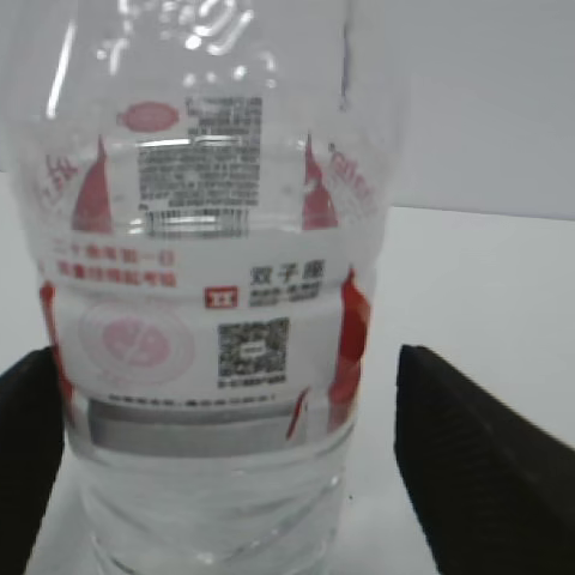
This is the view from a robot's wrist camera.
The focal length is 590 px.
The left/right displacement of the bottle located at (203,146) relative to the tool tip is 1.1 cm left.
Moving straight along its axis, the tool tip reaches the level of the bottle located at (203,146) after 29.7 cm.
